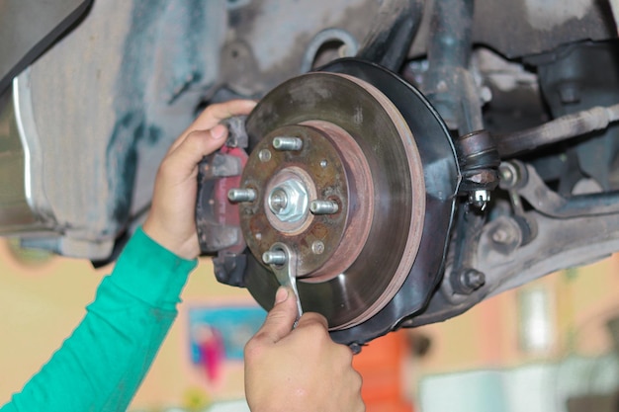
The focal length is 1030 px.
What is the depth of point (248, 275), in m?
1.033
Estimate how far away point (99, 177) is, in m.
1.332
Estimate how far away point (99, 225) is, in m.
1.348
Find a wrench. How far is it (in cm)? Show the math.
Position in the image: (284, 270)
Endpoints: (275, 243), (298, 322)
Size in pixels = √((298 − 275)² + (322 − 243)²) = 82 px
True size ≈ 7.3 cm
Depth = focal length × true size / size in pixels = 1030 × 7.3 / 82 = 91.7 cm
